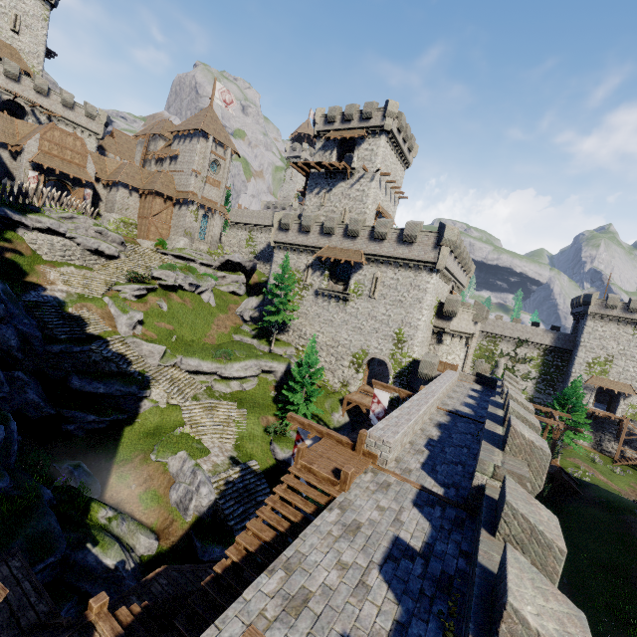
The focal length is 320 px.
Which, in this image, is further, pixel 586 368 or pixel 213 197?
pixel 586 368

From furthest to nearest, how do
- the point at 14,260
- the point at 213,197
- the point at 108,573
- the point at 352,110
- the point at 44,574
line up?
the point at 213,197, the point at 352,110, the point at 14,260, the point at 108,573, the point at 44,574

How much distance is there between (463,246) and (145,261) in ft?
119

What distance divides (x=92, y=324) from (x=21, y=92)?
3997cm

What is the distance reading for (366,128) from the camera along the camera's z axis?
39219 millimetres

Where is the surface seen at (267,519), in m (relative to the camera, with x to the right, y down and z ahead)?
(-1.41, 5.52, 8.77)

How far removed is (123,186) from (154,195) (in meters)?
3.88

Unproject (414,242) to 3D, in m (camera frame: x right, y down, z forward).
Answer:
(9.14, -7.25, 30.31)

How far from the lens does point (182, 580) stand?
1195 centimetres

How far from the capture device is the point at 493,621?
4.85 metres

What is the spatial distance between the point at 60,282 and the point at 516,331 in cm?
6416

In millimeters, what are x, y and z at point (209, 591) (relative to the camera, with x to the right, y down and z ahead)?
(-2552, 6397, 7457)

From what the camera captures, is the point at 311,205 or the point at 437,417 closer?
the point at 437,417

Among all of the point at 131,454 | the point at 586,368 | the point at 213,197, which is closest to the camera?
the point at 131,454

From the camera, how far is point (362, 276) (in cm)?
3353

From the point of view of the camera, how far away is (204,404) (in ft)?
84.9

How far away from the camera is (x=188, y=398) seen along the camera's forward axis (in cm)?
2623

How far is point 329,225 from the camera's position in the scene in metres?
34.6

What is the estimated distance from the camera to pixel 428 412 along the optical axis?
17078mm

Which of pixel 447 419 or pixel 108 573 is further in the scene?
pixel 447 419

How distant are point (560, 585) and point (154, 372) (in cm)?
3209

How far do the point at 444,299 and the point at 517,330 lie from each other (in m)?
28.8

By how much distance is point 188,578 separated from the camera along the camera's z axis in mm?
12070
